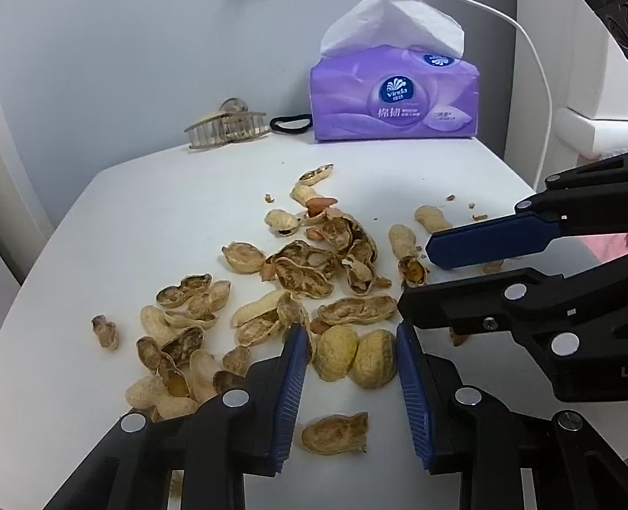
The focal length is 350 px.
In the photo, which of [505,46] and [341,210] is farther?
[505,46]

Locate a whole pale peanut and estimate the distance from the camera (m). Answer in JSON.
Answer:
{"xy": [375, 360], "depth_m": 0.120}

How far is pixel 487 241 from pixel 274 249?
0.346 feet

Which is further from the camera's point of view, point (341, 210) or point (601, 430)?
point (341, 210)

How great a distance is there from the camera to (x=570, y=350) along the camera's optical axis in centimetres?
5.6

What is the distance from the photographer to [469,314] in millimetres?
97

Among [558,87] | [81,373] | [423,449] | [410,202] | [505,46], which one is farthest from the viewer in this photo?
[505,46]

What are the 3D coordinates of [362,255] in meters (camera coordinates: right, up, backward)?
(0.022, 0.000, -0.158)

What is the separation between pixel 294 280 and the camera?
0.158 m

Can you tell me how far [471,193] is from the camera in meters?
0.197

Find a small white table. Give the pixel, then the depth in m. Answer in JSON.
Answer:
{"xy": [129, 230], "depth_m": 0.222}

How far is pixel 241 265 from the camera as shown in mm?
168

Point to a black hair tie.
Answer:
(290, 124)

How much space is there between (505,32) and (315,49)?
21.6 cm

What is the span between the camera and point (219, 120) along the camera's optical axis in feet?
0.963

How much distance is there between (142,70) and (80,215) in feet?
0.508

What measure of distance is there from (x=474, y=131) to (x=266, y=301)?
216 mm

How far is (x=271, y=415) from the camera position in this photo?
0.249ft

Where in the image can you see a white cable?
[537,58]

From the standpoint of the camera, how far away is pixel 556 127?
0.232 meters

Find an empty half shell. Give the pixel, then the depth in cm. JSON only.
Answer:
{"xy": [335, 435], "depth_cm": 10.3}

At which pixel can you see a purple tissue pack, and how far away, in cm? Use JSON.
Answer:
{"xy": [394, 100], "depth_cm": 24.0}

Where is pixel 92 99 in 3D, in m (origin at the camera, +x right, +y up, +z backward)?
(-0.243, 0.161, -0.287)
